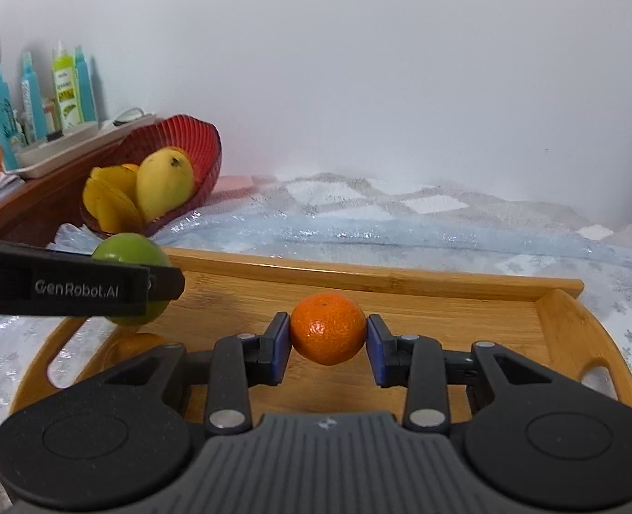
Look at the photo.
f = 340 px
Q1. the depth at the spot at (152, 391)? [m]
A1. ~0.065 metres.

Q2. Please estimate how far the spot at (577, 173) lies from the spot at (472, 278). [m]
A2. ~0.383 metres.

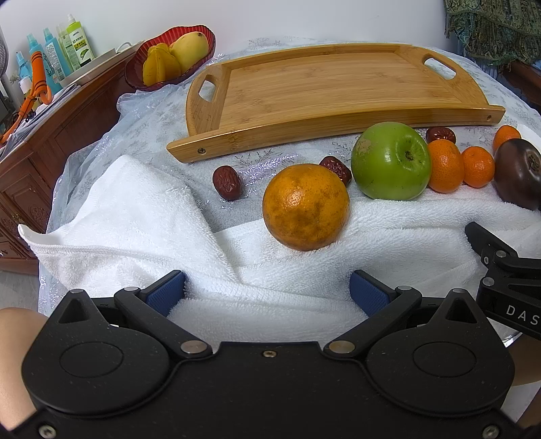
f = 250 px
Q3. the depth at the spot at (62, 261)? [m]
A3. ~0.150 metres.

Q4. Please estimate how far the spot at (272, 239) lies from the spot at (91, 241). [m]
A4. ~0.150 metres.

